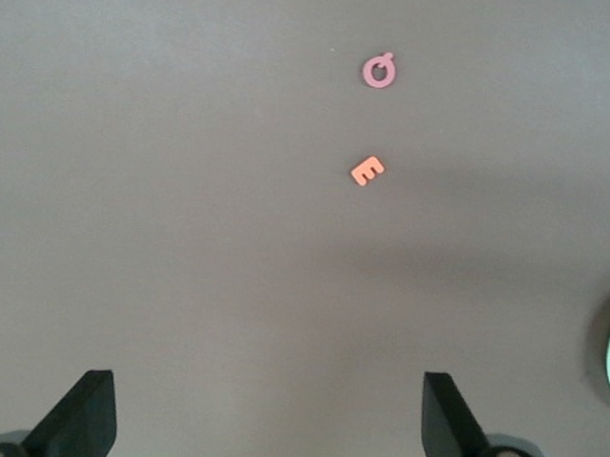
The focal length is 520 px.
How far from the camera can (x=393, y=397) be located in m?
0.650

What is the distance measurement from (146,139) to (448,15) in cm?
35.1

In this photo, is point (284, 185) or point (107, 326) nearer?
point (284, 185)

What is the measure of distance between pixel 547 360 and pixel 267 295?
1.126 ft

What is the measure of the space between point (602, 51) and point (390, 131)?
23.5 cm

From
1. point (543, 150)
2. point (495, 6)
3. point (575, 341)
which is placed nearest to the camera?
point (495, 6)

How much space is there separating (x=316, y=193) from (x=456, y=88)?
0.189 meters

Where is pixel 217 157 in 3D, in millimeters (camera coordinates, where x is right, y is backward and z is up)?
(-97, -578, 80)

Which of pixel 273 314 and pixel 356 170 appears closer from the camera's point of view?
pixel 356 170

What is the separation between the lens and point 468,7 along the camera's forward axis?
0.531 metres

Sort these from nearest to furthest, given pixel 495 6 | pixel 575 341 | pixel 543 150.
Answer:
pixel 495 6
pixel 543 150
pixel 575 341

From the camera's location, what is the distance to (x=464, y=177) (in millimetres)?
577

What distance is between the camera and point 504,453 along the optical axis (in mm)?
108

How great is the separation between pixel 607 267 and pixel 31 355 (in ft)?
2.284

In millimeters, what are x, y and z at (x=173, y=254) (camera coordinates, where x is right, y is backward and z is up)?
(-153, -609, -29)

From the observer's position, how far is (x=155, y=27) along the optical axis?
21.41 inches

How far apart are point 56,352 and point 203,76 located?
1.261 feet

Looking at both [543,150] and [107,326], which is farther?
[107,326]

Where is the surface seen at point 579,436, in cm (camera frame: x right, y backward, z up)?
(34.0, -65.8, -25.7)

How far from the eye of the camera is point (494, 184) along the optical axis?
57.9 cm

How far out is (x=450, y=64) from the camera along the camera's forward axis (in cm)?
54.6

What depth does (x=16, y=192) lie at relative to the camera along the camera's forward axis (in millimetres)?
594

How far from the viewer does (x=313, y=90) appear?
557mm
